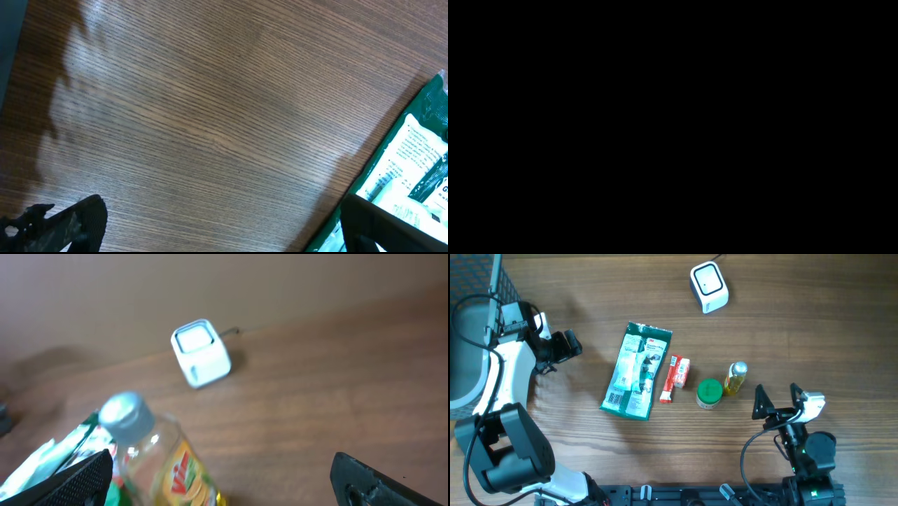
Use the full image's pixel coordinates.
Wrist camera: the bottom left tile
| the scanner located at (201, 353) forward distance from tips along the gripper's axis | 34.2 cm |
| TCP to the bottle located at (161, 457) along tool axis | 5.1 cm |
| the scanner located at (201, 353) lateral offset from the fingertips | 4.1 cm left |
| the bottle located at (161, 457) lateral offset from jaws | 4.3 cm left |
